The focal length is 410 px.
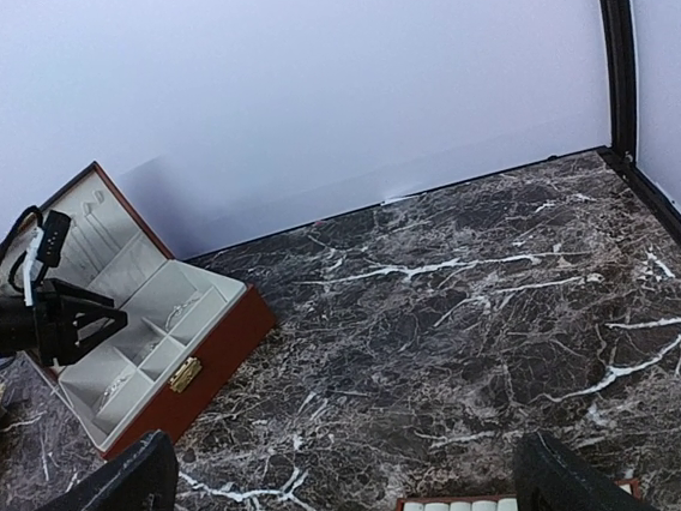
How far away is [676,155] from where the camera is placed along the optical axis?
36.7cm

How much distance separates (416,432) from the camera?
0.961ft

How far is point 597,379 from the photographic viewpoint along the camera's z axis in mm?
261

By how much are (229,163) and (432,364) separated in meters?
0.393

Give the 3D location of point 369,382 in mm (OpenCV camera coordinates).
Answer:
(25, 109, 345)

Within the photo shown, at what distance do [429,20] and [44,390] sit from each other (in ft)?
2.486

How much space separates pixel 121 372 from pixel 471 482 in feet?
1.417

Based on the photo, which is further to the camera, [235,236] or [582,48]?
[235,236]

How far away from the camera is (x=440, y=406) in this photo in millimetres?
302

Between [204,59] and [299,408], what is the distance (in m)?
0.427

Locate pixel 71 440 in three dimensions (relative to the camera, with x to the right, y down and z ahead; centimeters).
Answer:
(-33.9, 23.4, 40.6)

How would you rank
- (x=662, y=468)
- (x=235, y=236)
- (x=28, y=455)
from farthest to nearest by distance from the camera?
(x=235, y=236) > (x=28, y=455) > (x=662, y=468)

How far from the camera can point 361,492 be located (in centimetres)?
26.9

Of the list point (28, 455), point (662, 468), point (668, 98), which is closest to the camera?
point (662, 468)

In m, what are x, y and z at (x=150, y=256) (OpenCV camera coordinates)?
(-0.256, 0.001, 0.515)

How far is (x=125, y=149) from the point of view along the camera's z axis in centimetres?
54.9

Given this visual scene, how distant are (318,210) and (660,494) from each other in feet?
1.753

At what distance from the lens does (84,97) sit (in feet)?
1.624

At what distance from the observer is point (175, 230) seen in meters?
0.638

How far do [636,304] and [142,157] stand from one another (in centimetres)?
64.2

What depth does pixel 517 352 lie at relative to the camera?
0.311 meters

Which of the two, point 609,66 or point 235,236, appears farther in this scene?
point 235,236

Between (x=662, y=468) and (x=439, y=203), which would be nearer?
(x=662, y=468)
